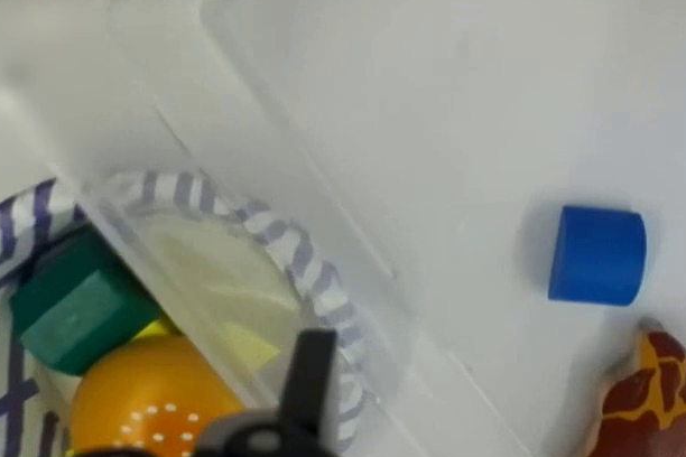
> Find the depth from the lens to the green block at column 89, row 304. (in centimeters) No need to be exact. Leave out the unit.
28
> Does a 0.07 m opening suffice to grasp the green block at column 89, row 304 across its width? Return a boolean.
True
